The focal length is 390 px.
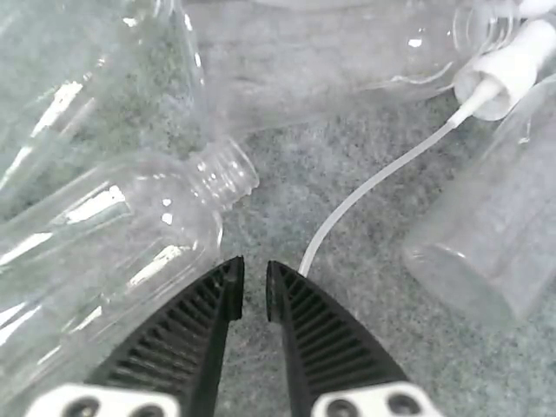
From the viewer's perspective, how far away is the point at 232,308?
0.115 m

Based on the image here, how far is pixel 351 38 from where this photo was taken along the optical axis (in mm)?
151

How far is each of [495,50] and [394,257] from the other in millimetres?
86

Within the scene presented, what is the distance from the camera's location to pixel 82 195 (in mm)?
129

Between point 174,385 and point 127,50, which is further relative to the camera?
point 127,50

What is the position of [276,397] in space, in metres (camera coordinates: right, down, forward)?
(-0.003, 0.066, 0.138)

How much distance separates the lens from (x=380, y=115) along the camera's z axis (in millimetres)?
151

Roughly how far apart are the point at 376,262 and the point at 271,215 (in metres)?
0.044

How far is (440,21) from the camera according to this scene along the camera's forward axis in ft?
0.519

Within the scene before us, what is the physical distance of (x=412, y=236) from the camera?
0.151m

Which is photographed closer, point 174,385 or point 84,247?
point 174,385

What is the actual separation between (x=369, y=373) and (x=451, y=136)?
10.7 centimetres

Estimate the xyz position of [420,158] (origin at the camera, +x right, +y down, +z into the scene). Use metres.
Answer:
(0.053, -0.020, 0.153)

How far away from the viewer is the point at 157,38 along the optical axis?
0.450 ft

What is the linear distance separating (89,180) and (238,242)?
5.3 centimetres

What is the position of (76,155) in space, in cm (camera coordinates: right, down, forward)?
(-6.9, -1.8, 13.0)

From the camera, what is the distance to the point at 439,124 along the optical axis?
156 mm

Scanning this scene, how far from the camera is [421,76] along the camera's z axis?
0.155m

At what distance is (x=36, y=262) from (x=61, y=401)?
70 mm

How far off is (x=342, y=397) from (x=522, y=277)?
120mm
